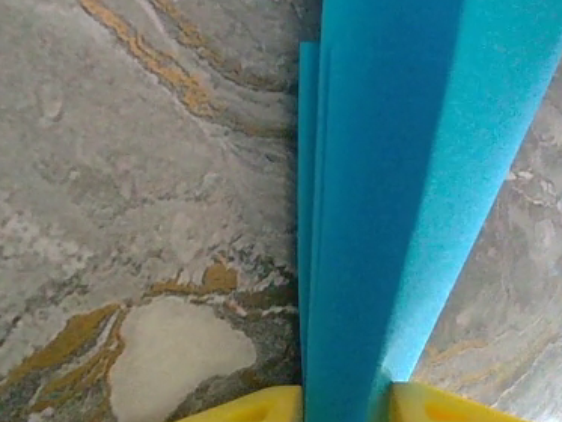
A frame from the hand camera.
Q1. how far between the spot at 293,272 and the spot at 45,12
[inches] A rough figure will do.
A1. 2

Q2. Distance of the spot at 454,302 relative to the spot at 82,133 in inches? A rough figure will do.
A2. 3

Q3. depth from camera for the spot at 130,357
[inches] A rough figure will do.
A3. 3

Q4. Tell me the distance from the viewpoint to the spot at 293,272. [inches] A rough figure will do.
A4. 4

Q5. Estimate the camera's range to the spot at 454,302. [inches] A rough figure will do.
A5. 5

Q6. Need depth of the spot at 82,133 from the camera. [inches] A rough figure will do.
A6. 3

Q7. i need the depth for the spot at 8,88
[inches] A rough figure will do.
A7. 3

